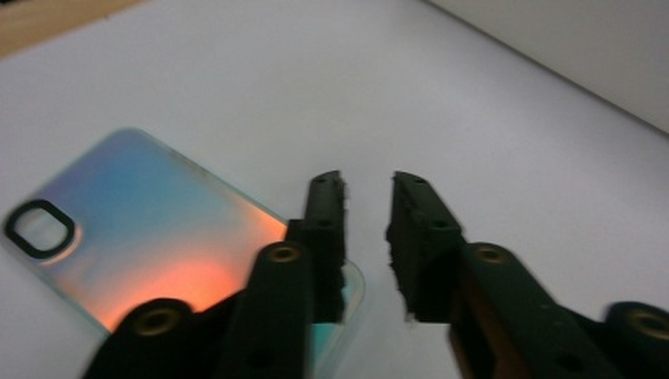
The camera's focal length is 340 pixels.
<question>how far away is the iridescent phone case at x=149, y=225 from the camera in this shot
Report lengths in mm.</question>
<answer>154 millimetres</answer>
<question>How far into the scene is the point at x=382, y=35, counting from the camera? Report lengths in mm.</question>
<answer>238 millimetres</answer>
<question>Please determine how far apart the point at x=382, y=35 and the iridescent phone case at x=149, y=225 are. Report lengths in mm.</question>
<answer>190 millimetres</answer>
